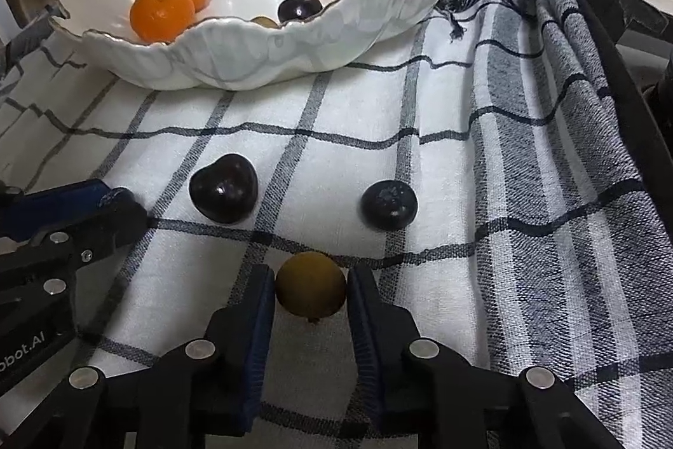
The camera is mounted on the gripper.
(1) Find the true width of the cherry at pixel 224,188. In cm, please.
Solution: 2.9 cm
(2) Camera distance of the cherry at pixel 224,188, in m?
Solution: That's 0.153 m.
